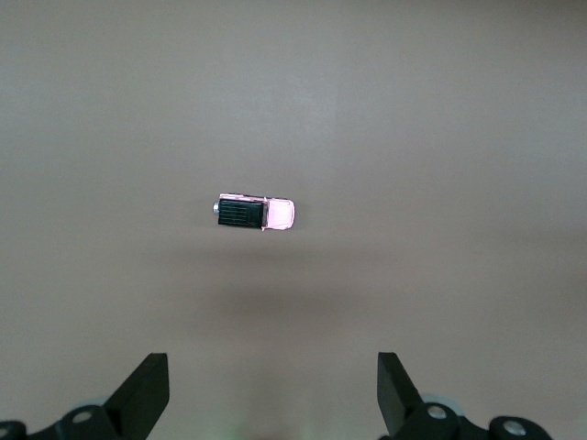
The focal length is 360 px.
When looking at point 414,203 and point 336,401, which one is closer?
point 414,203

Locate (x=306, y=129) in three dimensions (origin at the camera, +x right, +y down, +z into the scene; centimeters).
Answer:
(1.7, -15.8, 59.6)

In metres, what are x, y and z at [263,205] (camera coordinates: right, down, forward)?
(-0.053, -0.029, 0.575)

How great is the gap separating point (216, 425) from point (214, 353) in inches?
5.96

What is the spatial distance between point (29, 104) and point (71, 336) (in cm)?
40.8

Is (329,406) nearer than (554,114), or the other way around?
(554,114)

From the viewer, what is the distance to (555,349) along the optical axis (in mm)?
671

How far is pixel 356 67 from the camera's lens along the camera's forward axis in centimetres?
58.0

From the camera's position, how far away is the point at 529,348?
26.35 inches

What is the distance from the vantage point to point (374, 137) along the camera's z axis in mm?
600

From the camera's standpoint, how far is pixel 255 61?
575 millimetres

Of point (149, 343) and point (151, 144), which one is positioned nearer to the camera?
point (151, 144)

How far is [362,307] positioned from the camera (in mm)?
648

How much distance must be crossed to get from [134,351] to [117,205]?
10.64 inches

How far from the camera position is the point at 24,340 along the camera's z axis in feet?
2.109

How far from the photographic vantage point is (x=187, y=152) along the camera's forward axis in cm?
59.7

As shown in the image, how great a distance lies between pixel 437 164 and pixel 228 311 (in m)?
0.450

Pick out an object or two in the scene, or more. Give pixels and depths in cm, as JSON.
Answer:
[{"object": "jeep", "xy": [255, 214], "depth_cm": 57.2}]
